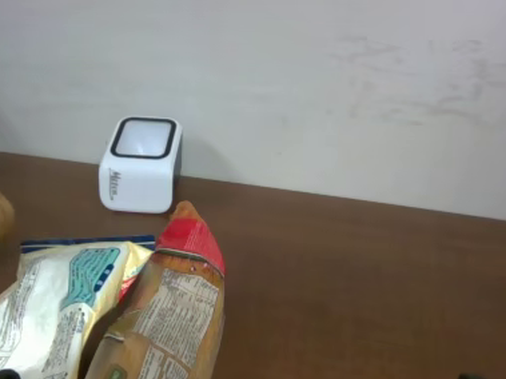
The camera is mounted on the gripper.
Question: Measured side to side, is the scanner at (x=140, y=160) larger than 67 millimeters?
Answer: Yes.

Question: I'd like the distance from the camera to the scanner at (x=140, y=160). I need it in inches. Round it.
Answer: 21

